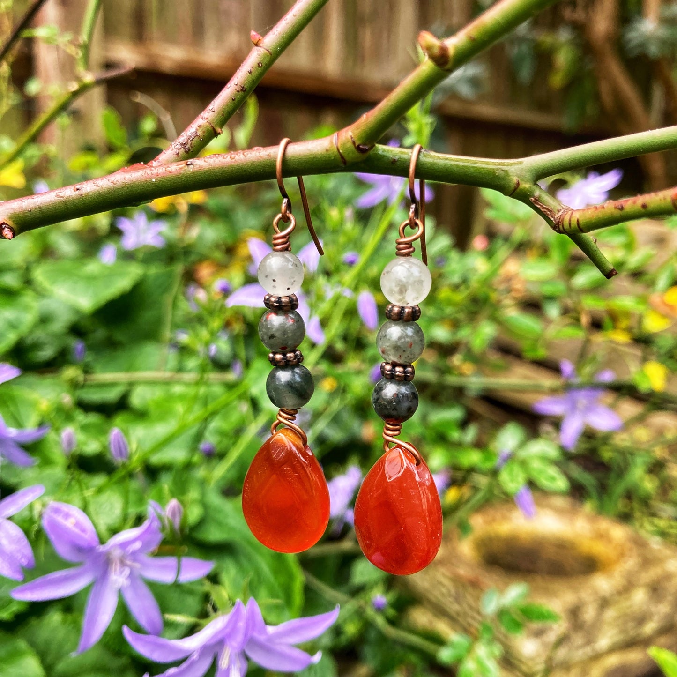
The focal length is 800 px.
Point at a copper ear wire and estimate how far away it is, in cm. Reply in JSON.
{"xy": [413, 214], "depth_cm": 10.1}
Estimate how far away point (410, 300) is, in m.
0.10
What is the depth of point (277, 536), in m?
0.10
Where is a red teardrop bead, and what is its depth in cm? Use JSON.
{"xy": [398, 514], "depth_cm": 10.0}
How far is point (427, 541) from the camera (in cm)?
10.0
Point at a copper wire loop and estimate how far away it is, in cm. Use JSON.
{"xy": [287, 200], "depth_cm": 10.2}
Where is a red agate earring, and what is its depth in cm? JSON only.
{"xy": [395, 401], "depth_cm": 10.3}
